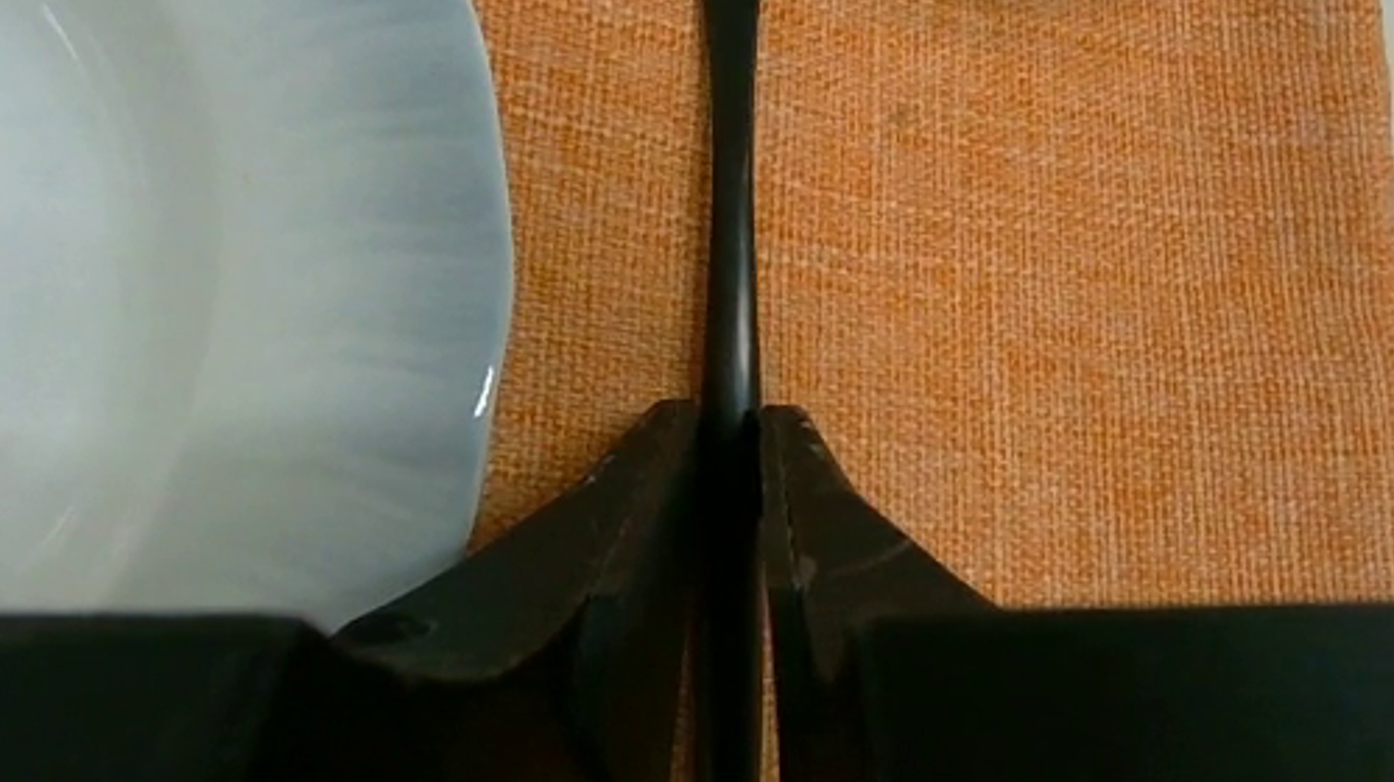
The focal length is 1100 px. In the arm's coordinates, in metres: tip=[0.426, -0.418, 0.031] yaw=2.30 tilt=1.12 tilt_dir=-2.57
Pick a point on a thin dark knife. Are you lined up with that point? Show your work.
Thin dark knife: pixel (727, 43)
Where the gripper would land if lowered straight down: (744, 427)
Offset right in the image ≈ -0.004 m
Offset up in the image ≈ 0.054 m
Image right, in the arm's axes = (cos(yaw), sin(yaw)) = (cos(2.30), sin(2.30)) = (-0.666, 0.746)
Image up, in the arm's axes = (-sin(yaw), cos(yaw)) = (-0.746, -0.666)
Move = offset right × image right + offset up × image up = -0.004 × (-0.666, 0.746) + 0.054 × (-0.746, -0.666) = (-0.038, -0.039) m
New position = tip + move = (0.426, -0.418) + (-0.038, -0.039) = (0.388, -0.457) m
Distance to move = √((-0.038)² + (-0.039)²) = 0.054 m
Lined up (within 0.02 m)? 0.054 ≥ 0.02, so no
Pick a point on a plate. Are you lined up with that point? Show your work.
Plate: pixel (308, 127)
Where the gripper would land if lowered straight down: (744, 427)
Offset right in the image ≈ -0.054 m
Offset up in the image ≈ 0.027 m
Image right, in the arm's axes = (cos(yaw), sin(yaw)) = (cos(2.30), sin(2.30)) = (-0.666, 0.746)
Image up, in the arm's axes = (-sin(yaw), cos(yaw)) = (-0.746, -0.666)
Move = offset right × image right + offset up × image up = -0.054 × (-0.666, 0.746) + 0.027 × (-0.746, -0.666) = (0.016, -0.058) m
New position = tip + move = (0.426, -0.418) + (0.016, -0.058) = (0.442, -0.476) m
Distance to move = √(0.016² + (-0.058)²) = 0.060 m
Lined up (within 0.02 m)? 0.060 ≥ 0.02, so no
